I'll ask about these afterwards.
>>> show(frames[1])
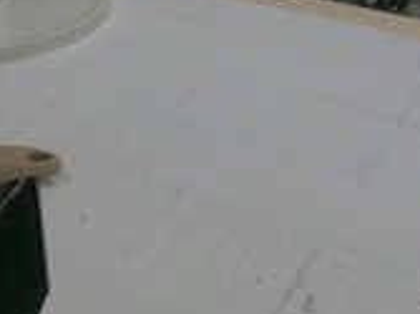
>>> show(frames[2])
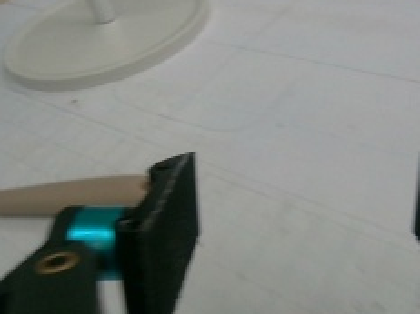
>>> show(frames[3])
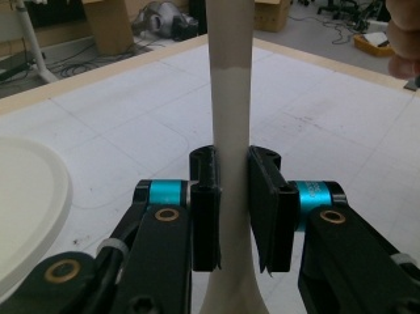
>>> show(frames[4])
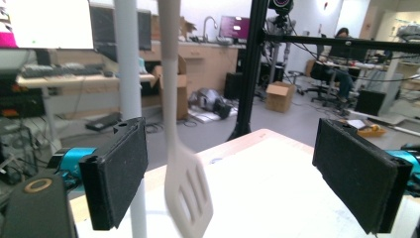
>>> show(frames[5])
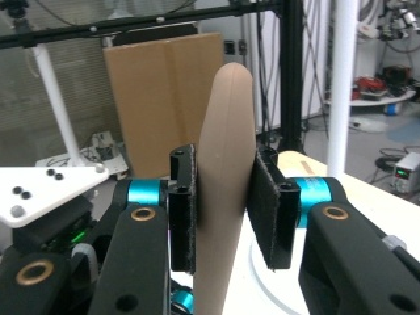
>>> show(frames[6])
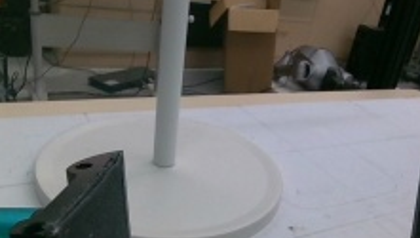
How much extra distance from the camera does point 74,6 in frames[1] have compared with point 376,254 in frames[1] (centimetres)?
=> 21.5 cm.
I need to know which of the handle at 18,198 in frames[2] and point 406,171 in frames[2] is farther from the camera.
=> The handle at 18,198 in frames[2] is the farther one.
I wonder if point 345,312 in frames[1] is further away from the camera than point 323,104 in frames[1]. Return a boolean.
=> false
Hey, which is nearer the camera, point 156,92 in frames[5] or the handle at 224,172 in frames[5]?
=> The handle at 224,172 in frames[5] sits closer.
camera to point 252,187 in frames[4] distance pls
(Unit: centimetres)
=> 50.1 cm from the camera.
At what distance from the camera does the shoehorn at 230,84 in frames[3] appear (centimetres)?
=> Estimated at 9.1 cm.
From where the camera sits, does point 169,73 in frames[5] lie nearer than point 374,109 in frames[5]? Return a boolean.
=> true
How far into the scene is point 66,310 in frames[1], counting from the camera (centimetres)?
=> It's roughly 22.7 cm from the lens.
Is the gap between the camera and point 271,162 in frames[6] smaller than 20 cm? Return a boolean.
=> false
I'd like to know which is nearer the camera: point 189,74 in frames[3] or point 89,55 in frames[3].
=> Point 189,74 in frames[3].
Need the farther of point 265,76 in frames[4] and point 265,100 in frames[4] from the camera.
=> I think point 265,76 in frames[4].
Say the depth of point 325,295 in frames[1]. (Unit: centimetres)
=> Close to 23.6 cm.
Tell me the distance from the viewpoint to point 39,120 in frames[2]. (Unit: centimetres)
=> Looks like 33.7 cm.
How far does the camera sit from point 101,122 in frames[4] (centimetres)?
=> About 219.1 cm from the camera.
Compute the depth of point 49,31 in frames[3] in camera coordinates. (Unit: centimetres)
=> 227.6 cm or so.
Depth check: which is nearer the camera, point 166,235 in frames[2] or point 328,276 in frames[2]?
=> Point 166,235 in frames[2] is nearer the lens.
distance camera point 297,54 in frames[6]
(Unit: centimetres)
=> I'd say 282.3 cm.
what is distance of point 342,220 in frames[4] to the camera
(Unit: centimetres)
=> Around 42.9 cm.
